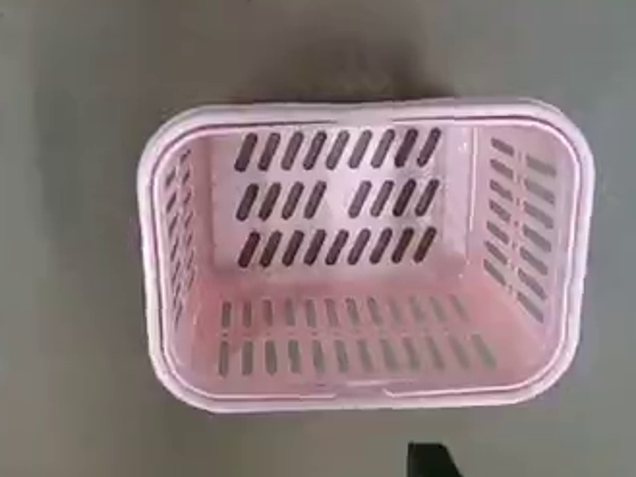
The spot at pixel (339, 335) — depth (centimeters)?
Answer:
56.3 cm or so.
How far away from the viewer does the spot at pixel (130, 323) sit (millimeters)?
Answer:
Approximately 632 mm.
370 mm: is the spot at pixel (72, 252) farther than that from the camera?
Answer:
yep
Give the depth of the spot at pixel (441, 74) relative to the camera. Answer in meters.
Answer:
Around 0.584 m.
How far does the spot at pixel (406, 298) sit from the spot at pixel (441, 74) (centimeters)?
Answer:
Best guess: 17.9 cm.
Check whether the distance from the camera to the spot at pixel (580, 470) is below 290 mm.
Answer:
nope
